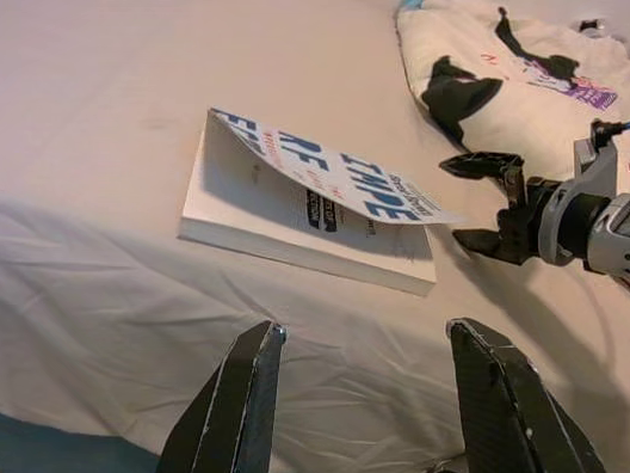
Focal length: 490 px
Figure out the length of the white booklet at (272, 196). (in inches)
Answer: Roughly 7.2 in.
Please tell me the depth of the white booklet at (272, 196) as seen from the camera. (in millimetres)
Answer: Roughly 356 mm.
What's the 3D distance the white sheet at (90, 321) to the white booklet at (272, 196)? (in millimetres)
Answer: Roughly 150 mm.
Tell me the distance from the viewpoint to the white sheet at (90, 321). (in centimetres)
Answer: Roughly 31.9 cm.
